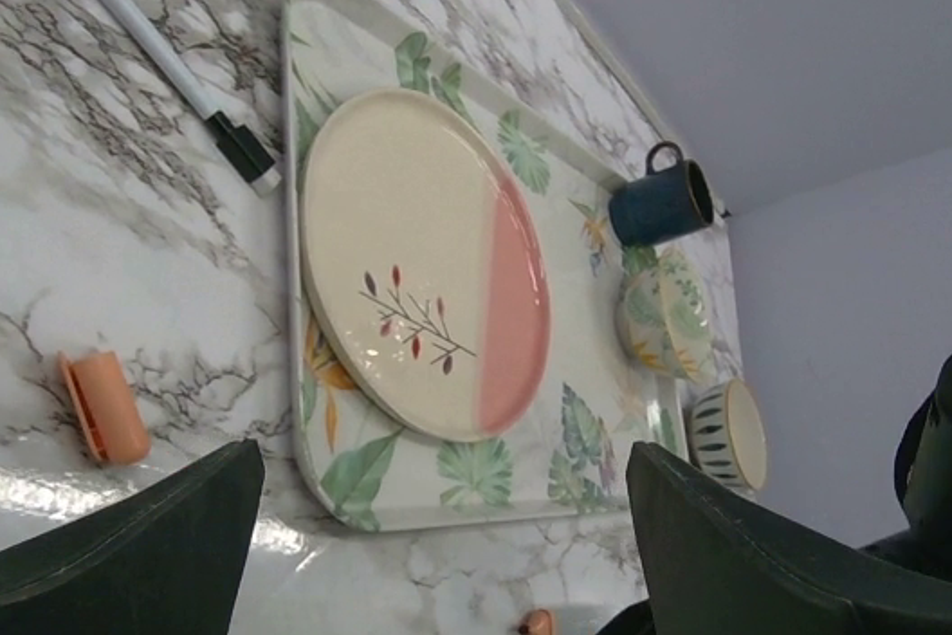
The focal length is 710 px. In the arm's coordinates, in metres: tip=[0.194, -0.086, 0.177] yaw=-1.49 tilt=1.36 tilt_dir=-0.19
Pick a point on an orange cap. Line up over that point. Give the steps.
Orange cap: pixel (105, 410)
Where the gripper would land: (88, 529)
Gap right in the picture ≈ -0.009 m, ignoring height (the point only appears right of the landing spot because of the viewpoint)
Gap up in the picture ≈ 0.038 m
Picture right, in the arm's axes = (cos(yaw), sin(yaw)) = (cos(-1.49), sin(-1.49)) = (0.081, -0.997)
Picture up, in the arm's axes = (-sin(yaw), cos(yaw)) = (0.997, 0.081)
Move = gap right × picture right + gap up × picture up = -0.009 × (0.081, -0.997) + 0.038 × (0.997, 0.081) = (0.037, 0.012) m
New position = tip + move = (0.194, -0.086) + (0.037, 0.012) = (0.231, -0.074) m
Length of the move = √(0.037² + 0.012²) = 0.039 m
Lined up before moving (within 0.02 m)? 0.039 ≥ 0.02, so no
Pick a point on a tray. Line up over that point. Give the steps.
Tray: pixel (383, 477)
Where the gripper would land: (88, 529)
Gap right in the picture ≈ 0.139 m
Gap up in the picture ≈ 0.042 m
Picture right, in the arm's axes = (cos(yaw), sin(yaw)) = (cos(-1.49), sin(-1.49)) = (0.081, -0.997)
Picture up, in the arm's axes = (-sin(yaw), cos(yaw)) = (0.997, 0.081)
Move = gap right × picture right + gap up × picture up = 0.139 × (0.081, -0.997) + 0.042 × (0.997, 0.081) = (0.053, -0.135) m
New position = tip + move = (0.194, -0.086) + (0.053, -0.135) = (0.247, -0.221) m
Length of the move = √(0.053² + (-0.135)²) = 0.145 m
Lined up before moving (within 0.02 m)? 0.145 ≥ 0.02, so no
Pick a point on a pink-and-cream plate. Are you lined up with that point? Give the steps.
Pink-and-cream plate: pixel (426, 287)
Where the gripper would land: (88, 529)
Gap right in the picture ≈ 0.155 m
Gap up in the picture ≈ 0.152 m
Picture right, in the arm's axes = (cos(yaw), sin(yaw)) = (cos(-1.49), sin(-1.49)) = (0.081, -0.997)
Picture up, in the arm's axes = (-sin(yaw), cos(yaw)) = (0.997, 0.081)
Move = gap right × picture right + gap up × picture up = 0.155 × (0.081, -0.997) + 0.152 × (0.997, 0.081) = (0.164, -0.142) m
New position = tip + move = (0.194, -0.086) + (0.164, -0.142) = (0.358, -0.228) m
Length of the move = √(0.164² + (-0.142)²) = 0.217 m
Lined up (within 0.02 m)? 0.217 ≥ 0.02, so no
